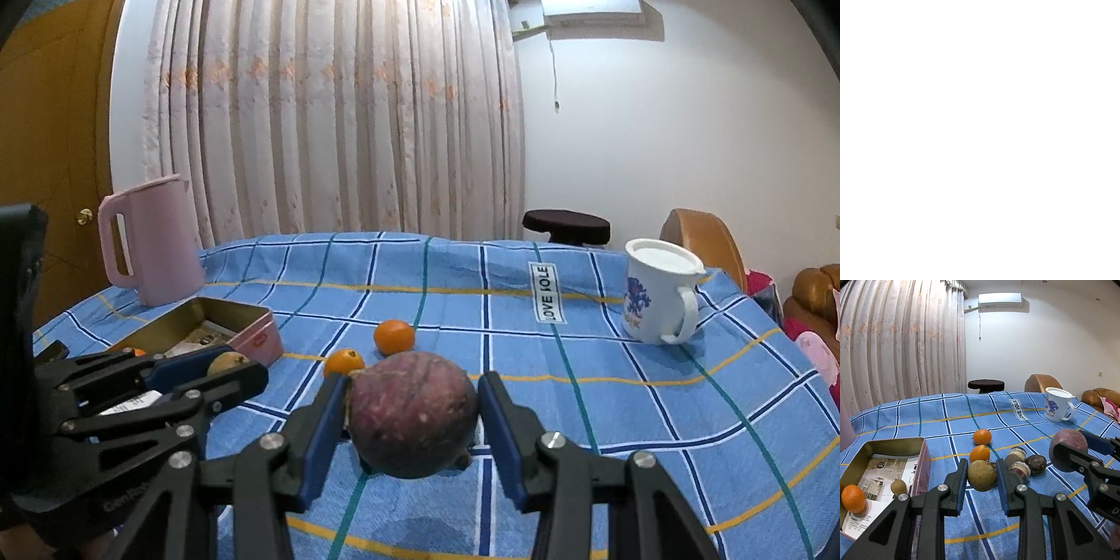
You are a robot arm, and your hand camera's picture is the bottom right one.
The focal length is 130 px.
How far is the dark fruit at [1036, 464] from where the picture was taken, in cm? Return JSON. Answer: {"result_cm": 19.3}
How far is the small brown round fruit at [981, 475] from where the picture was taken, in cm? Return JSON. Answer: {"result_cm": 10.0}
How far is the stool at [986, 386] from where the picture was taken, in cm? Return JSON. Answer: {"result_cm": 206.1}
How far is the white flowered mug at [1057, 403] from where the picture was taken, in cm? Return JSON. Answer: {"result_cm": 36.3}
